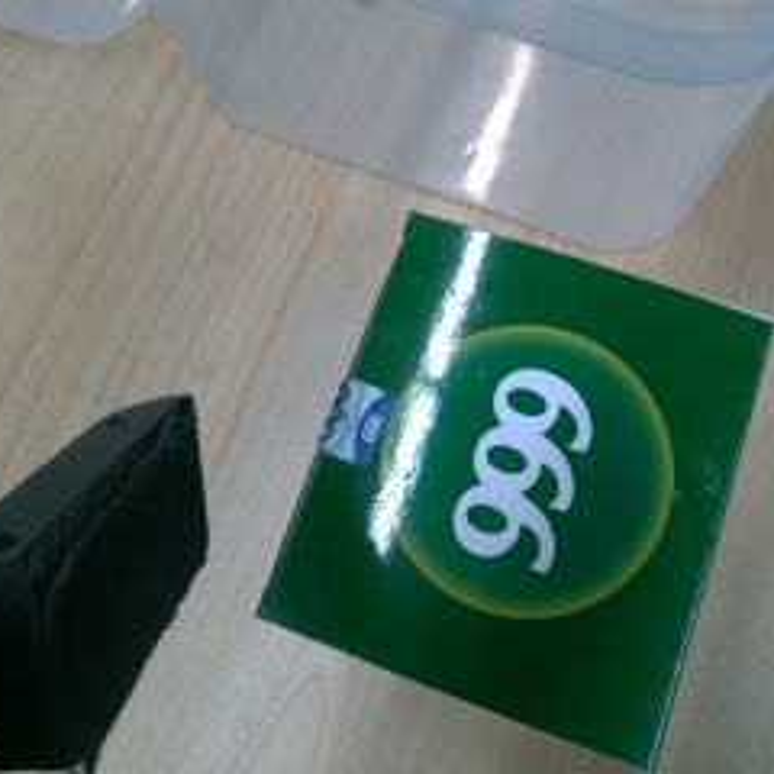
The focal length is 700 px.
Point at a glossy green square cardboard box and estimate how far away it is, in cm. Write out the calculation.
Position in the image: (498, 549)
Opposite edges: (453, 694), (607, 273)
Apparent size = sqrt((607 - 453)^2 + (694 - 273)^2) = 448 px
Physical size: about 8.4 cm
Depth = focal length * physical size / apparent size = 700 * 8.4 / 448 = 13.1 cm
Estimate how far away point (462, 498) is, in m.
0.130
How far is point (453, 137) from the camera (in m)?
0.189
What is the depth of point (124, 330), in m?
0.225
